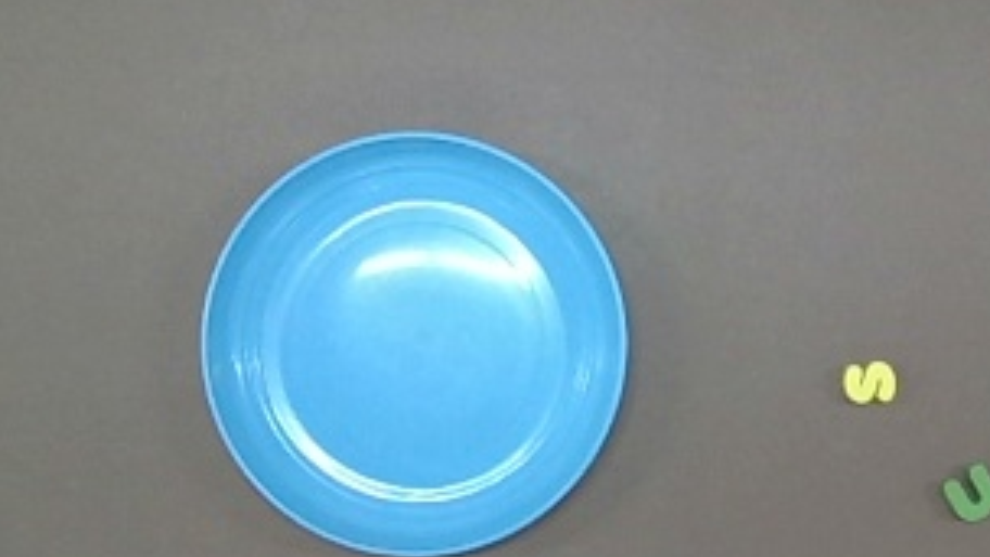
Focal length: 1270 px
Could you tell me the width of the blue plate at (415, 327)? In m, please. It measures about 0.196 metres.
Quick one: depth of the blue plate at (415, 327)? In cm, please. I'd estimate 60.3 centimetres.
